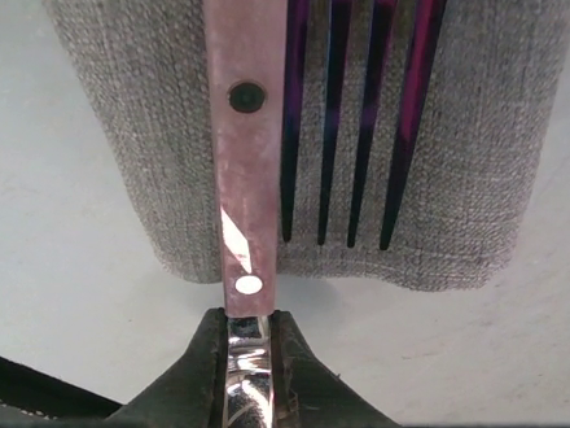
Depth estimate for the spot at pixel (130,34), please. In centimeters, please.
around 8.5 cm
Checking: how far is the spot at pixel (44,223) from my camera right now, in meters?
around 0.140 m
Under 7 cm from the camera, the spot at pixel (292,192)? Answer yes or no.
no
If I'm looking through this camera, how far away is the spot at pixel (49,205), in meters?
around 0.136 m
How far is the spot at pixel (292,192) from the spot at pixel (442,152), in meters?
around 0.029 m
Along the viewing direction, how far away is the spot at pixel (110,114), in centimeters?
around 9.5 cm
